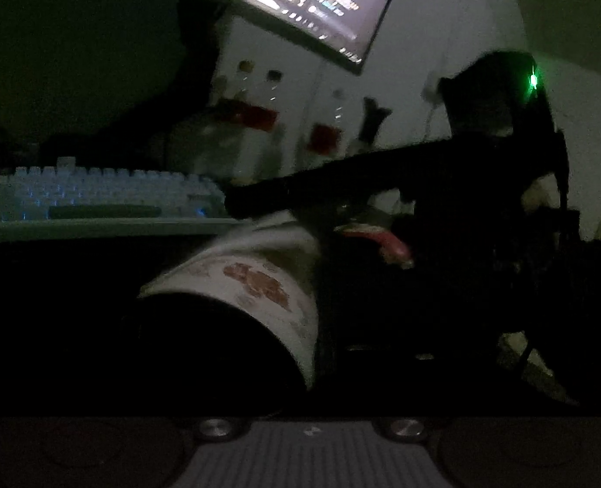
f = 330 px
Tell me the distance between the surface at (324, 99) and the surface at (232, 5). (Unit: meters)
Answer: approximately 0.489 m
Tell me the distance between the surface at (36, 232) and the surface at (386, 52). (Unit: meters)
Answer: approximately 0.900 m
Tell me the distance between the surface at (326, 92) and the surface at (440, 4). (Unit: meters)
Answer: approximately 0.604 m
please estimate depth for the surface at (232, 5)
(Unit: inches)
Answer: approximately 10.7 in
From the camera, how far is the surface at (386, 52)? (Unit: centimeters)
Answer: approximately 76.6 cm
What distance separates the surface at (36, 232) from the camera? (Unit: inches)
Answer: approximately 8.2 in
